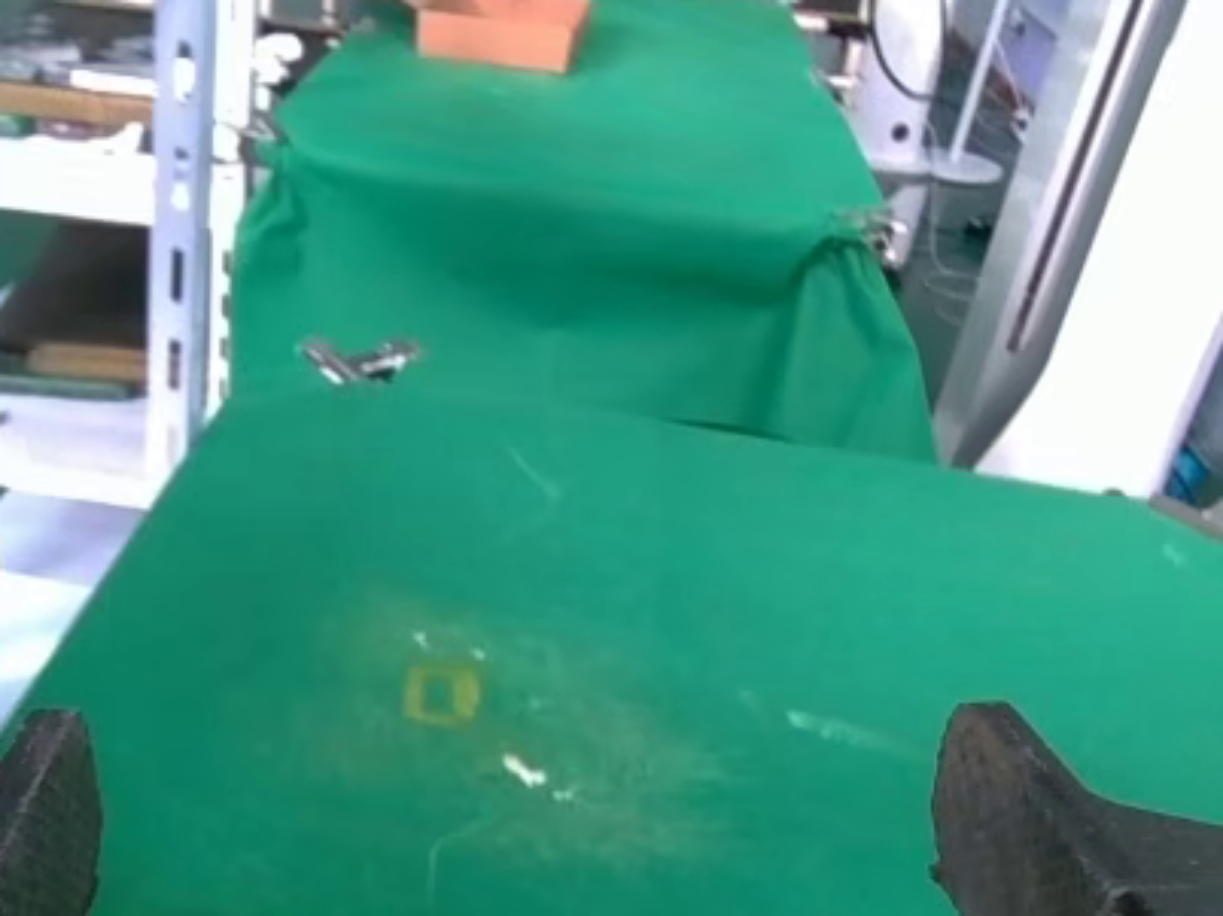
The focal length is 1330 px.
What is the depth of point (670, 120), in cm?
158.5
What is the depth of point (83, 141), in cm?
162.1
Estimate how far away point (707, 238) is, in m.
1.337
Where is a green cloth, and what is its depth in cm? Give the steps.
Pixel: (585, 229)
Endpoints: (272, 174), (860, 224)
Size in the image = √((860 − 272)² + (224 − 174)²) = 590 px
Actual size ≈ 60.1 cm
Distance from the camera = focal length × actual size ÷ size in the image = 1330 × 60.1 ÷ 590 = 135.5 cm
